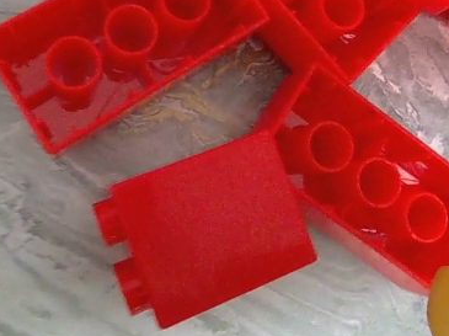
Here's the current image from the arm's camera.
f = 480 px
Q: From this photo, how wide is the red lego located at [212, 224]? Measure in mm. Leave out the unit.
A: 42
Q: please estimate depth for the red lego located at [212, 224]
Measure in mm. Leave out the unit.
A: 103
